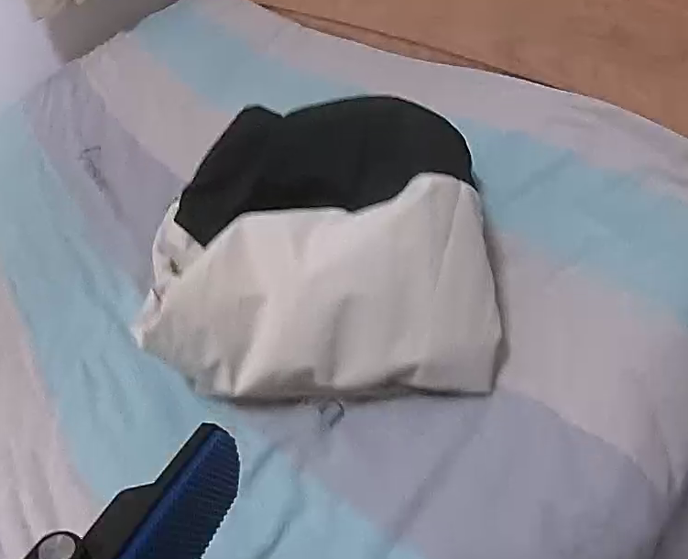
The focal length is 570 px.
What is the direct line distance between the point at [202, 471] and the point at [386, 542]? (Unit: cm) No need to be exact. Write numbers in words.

Thirty centimetres.

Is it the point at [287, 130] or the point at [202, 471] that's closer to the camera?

The point at [202, 471].

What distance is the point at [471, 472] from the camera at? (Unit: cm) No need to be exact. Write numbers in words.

Thirty-eight centimetres.

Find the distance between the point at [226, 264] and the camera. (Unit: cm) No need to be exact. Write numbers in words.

Forty-four centimetres.

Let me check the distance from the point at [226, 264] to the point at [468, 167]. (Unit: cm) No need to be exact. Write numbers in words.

Twenty-one centimetres.

